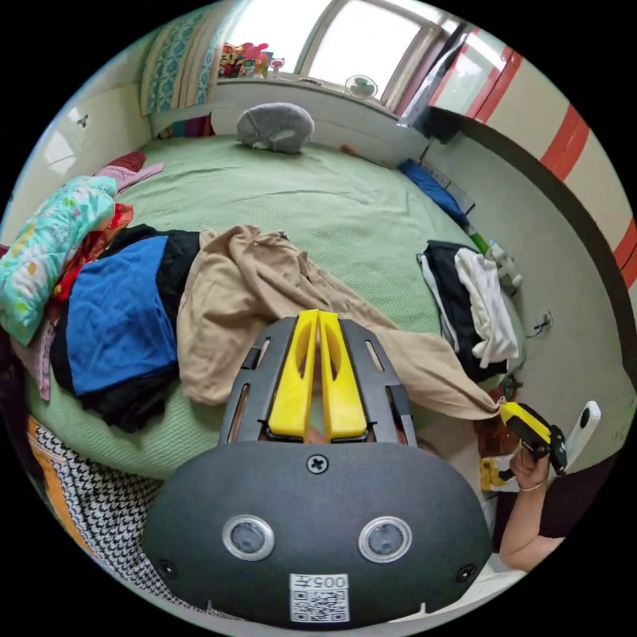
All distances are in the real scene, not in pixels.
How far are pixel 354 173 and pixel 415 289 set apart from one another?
0.803 metres

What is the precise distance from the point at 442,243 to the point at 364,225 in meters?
0.245

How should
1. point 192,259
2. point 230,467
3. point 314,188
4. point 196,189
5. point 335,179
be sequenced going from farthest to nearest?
point 335,179 > point 314,188 > point 196,189 > point 192,259 > point 230,467

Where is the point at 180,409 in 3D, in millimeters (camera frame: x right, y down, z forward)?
(-215, 131, 216)

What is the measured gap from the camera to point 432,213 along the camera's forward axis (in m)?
0.826

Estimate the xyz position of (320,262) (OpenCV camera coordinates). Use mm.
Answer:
(-4, -136, 408)

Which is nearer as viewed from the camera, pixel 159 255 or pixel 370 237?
pixel 159 255

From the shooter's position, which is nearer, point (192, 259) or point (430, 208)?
point (192, 259)

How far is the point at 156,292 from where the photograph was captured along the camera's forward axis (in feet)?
0.703

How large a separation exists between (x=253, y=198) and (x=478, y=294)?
65.1 centimetres

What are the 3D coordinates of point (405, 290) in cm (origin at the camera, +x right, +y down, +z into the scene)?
(21.0, -8.2, 43.9)

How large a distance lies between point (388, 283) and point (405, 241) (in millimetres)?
243

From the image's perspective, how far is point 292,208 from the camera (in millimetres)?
479

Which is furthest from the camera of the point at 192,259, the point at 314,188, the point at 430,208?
the point at 430,208

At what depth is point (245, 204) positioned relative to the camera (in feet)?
1.425

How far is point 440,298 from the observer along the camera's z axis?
428 mm

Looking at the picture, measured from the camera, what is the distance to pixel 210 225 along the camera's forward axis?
0.369 m

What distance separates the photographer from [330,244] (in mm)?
442

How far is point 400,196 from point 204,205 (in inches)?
35.66

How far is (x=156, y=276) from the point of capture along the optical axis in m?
0.227

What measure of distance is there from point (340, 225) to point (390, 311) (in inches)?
10.94

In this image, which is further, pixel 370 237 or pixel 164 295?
pixel 370 237

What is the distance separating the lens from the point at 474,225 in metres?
0.942
